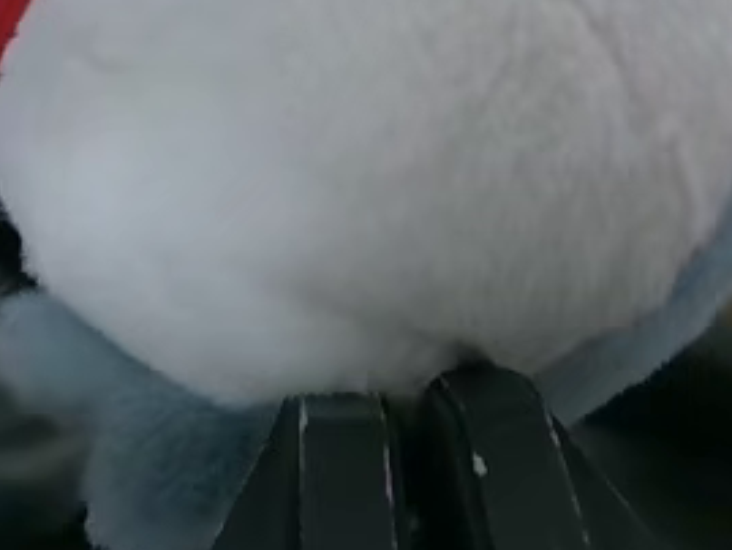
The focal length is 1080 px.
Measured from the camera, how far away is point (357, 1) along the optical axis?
0.265ft

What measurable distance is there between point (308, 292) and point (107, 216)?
0.018 metres

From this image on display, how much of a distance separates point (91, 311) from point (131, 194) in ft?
0.044

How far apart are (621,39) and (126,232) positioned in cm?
4.1

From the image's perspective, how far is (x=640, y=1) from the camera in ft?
0.275

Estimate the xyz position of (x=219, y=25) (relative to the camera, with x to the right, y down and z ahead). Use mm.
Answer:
(-12, -20, 84)

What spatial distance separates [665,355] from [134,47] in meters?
0.056

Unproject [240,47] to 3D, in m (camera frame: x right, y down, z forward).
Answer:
(-0.010, -0.018, 0.083)

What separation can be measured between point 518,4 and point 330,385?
0.107ft

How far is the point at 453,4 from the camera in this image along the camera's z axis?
8.0 centimetres

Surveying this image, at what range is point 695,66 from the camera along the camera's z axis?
0.282 feet

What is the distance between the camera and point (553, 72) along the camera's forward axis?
0.262 ft

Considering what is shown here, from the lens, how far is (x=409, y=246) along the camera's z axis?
0.081m

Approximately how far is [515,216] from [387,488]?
2.2 centimetres

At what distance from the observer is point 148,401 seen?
94 millimetres

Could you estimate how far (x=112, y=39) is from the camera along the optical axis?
8.8 centimetres

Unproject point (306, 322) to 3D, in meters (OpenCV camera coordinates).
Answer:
(-0.005, 0.004, 0.085)

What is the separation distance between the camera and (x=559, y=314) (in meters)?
0.086
